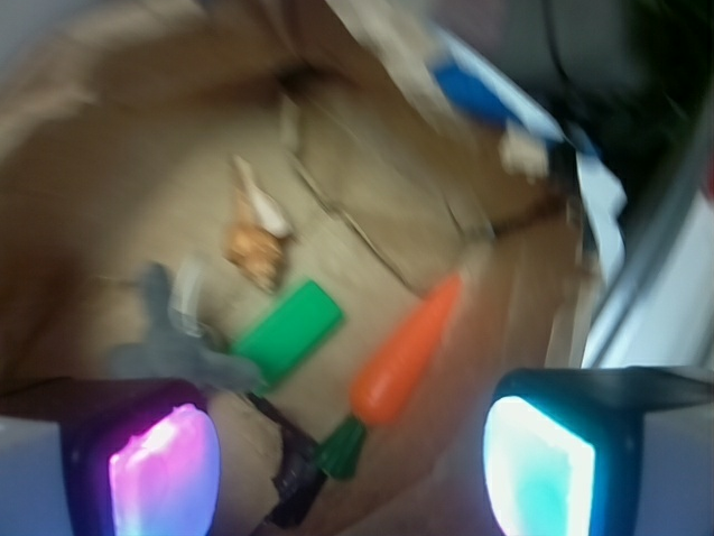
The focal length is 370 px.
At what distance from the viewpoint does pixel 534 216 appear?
0.171 m

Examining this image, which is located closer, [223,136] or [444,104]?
[444,104]

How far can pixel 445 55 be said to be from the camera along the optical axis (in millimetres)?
139

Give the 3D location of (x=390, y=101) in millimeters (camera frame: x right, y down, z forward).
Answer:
(20, -101, 223)

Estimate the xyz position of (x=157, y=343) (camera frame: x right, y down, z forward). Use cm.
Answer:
(-8.5, 3.2, 15.1)

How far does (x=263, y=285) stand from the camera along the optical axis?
0.606 feet

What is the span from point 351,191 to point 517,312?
117mm

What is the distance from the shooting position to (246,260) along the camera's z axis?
18.3cm

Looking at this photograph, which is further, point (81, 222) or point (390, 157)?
point (390, 157)

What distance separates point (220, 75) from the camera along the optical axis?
0.599 ft

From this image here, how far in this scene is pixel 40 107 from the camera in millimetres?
133

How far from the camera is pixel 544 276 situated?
15.2 centimetres

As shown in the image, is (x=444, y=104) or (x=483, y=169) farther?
(x=483, y=169)

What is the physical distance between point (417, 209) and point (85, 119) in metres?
0.183

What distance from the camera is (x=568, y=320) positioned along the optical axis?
0.115m

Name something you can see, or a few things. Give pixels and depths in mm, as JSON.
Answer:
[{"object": "green block", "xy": [288, 331], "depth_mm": 190}, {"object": "carrot", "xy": [408, 351], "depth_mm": 200}]

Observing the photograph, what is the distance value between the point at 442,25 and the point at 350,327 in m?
0.229

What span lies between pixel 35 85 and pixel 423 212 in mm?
204
